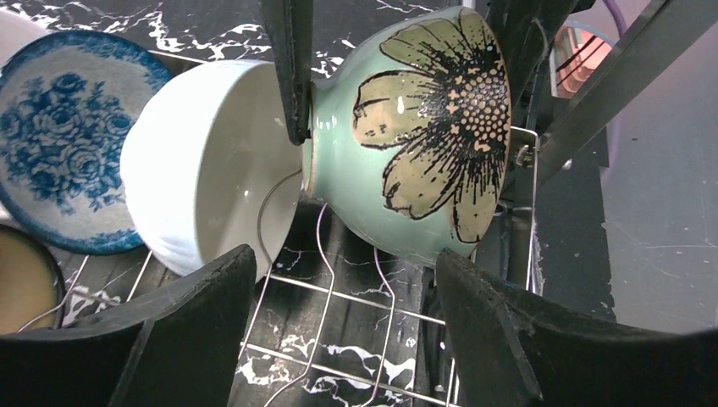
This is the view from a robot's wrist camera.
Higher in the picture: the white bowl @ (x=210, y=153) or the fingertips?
The white bowl @ (x=210, y=153)

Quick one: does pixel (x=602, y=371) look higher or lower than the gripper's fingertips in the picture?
Lower

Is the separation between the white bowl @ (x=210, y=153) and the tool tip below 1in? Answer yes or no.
No

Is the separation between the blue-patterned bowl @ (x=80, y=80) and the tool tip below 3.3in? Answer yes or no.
No

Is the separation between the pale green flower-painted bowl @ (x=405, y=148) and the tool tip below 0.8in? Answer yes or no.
No

